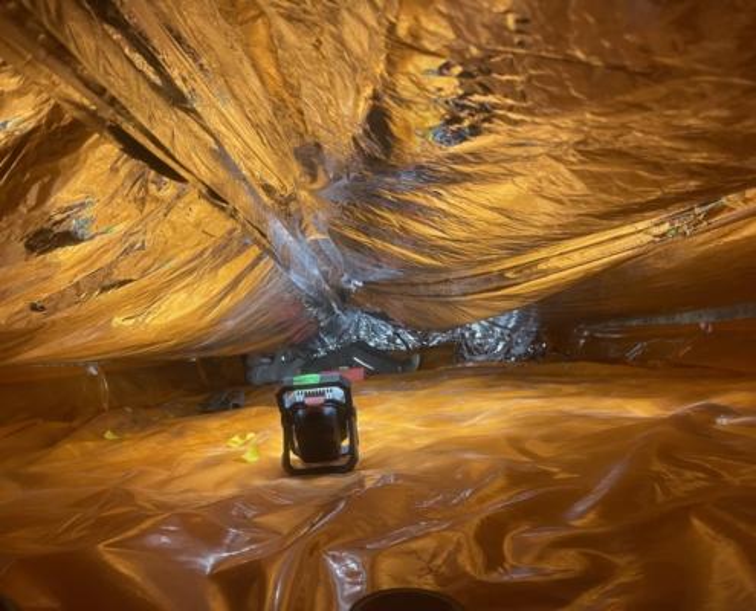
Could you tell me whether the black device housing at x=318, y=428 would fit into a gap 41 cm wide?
Yes.
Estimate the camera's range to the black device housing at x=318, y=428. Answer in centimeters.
About 160.6 cm.
